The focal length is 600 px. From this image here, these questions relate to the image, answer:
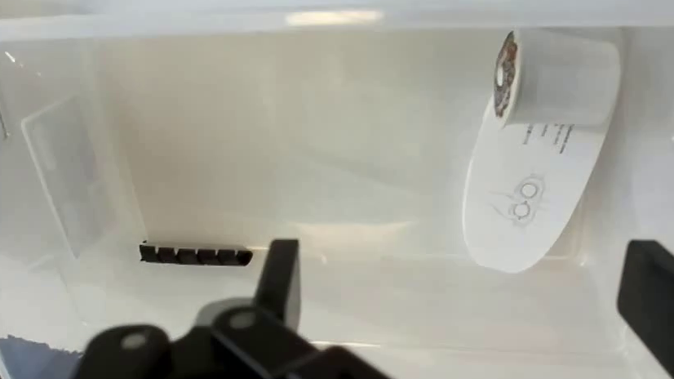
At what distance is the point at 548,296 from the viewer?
36.8 cm

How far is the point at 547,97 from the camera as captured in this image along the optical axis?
26.3 cm

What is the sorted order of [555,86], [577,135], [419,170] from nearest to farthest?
[555,86] < [577,135] < [419,170]

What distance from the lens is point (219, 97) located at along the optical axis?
0.35 metres

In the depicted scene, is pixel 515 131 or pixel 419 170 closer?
pixel 515 131

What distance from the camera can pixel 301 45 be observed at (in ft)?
1.09

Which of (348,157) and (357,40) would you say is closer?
(357,40)

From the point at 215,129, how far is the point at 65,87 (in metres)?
0.09

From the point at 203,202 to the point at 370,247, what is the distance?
0.11 m

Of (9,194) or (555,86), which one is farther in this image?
(9,194)

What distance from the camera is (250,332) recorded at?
0.11 m

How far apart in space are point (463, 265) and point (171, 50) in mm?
219

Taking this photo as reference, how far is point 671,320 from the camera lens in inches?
5.30

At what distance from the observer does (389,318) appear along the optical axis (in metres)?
0.39

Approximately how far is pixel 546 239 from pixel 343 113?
0.435 ft

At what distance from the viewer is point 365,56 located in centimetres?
32.8

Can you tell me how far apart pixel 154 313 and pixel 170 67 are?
0.517ft

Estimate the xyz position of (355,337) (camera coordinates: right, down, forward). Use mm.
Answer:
(12, 96, 385)

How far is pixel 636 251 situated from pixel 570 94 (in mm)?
128

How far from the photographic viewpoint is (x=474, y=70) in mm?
320

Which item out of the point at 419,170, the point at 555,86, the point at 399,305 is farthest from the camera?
the point at 399,305

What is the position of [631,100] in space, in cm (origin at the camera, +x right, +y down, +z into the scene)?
(15.4, -4.6, 31.1)

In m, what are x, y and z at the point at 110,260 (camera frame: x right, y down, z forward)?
(-0.148, 0.047, 0.392)
